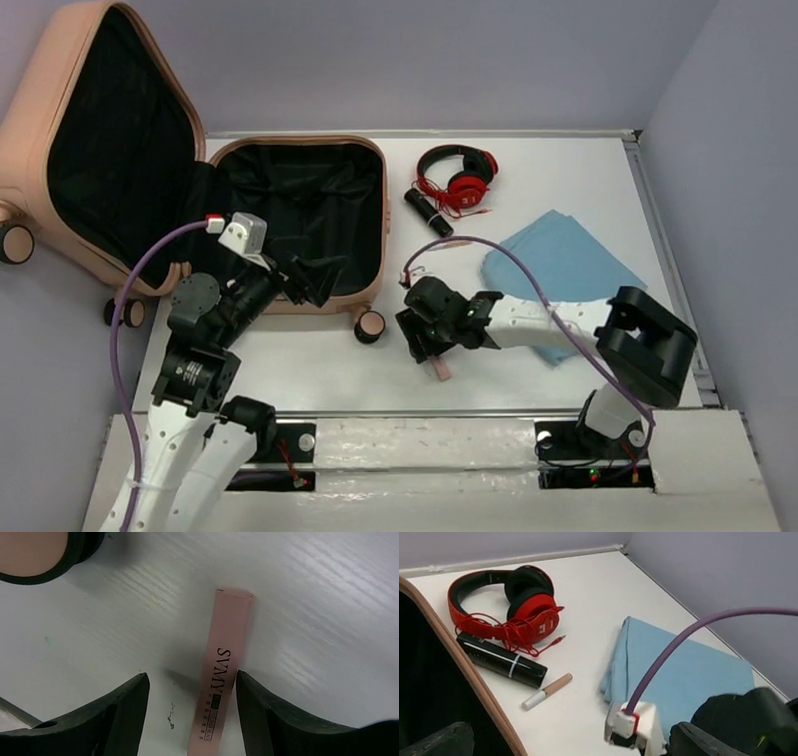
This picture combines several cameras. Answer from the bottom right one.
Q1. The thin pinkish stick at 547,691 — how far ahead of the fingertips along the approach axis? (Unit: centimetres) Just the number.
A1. 26.3

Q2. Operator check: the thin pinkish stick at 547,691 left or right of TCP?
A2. left

